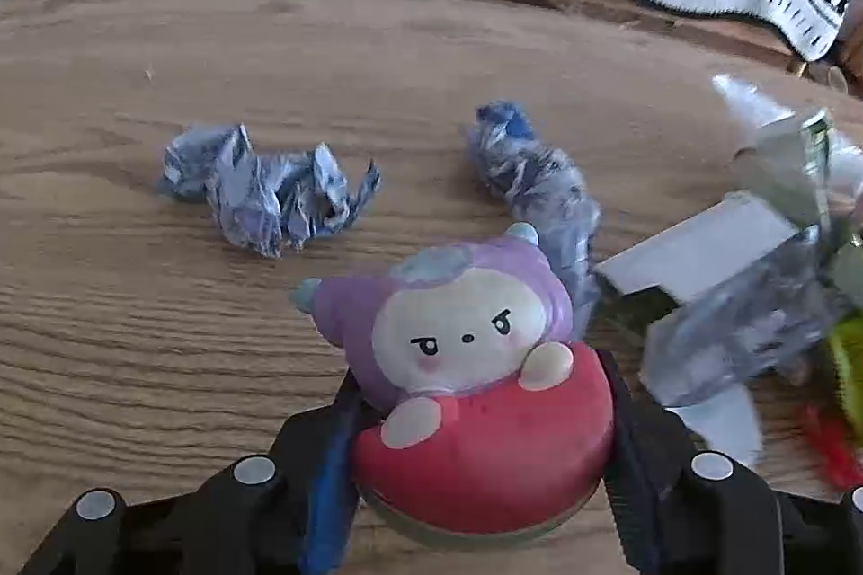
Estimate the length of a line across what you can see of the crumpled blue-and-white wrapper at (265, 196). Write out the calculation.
Physical span ≈ 3.8 cm
Edges: (253, 252), (276, 151)
Span in the image = √((276 - 253)² + (252 - 151)²) = 104 px
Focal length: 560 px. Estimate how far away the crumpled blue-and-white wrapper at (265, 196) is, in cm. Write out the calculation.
Distance from the camera = focal length × physical span / span in the image = 560 × 3.8 / 104 = 20.5 cm
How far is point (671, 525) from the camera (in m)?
0.070
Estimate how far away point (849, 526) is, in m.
0.060
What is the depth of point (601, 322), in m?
0.215
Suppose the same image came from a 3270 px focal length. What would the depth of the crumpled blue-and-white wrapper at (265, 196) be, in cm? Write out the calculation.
Distance from the camera = focal length × physical span / span in the image = 3270 × 3.8 / 104 = 119.5 cm
